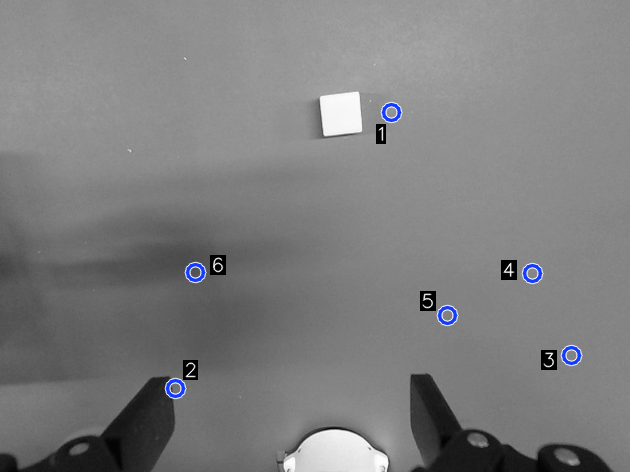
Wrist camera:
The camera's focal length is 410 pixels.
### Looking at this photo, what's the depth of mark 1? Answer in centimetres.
Approx. 54.8 cm

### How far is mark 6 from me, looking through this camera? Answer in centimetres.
Approx. 63.1 cm

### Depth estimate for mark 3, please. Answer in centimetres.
Approx. 64.6 cm

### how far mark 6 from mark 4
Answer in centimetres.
Approx. 51.8 cm

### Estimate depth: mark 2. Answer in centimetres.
Approx. 69.7 cm

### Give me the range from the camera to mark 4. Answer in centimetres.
Approx. 60.8 cm

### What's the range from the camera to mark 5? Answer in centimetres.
Approx. 63.4 cm

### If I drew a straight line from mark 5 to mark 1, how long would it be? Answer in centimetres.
Approx. 32.4 cm

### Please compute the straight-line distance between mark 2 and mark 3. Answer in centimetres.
Approx. 66.2 cm

